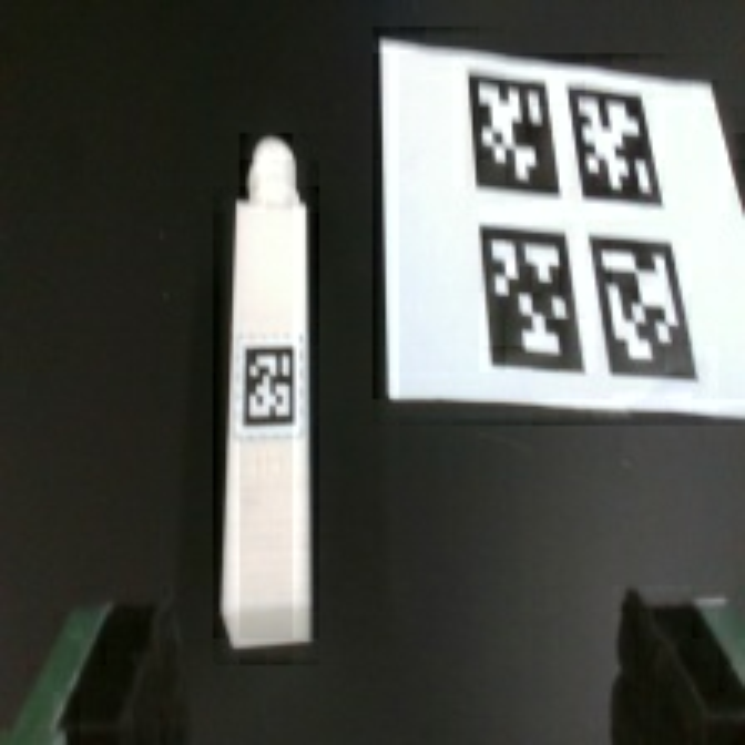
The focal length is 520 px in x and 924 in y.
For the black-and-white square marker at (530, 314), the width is 4.5 cm.
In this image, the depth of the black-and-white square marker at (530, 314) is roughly 27.1 cm.
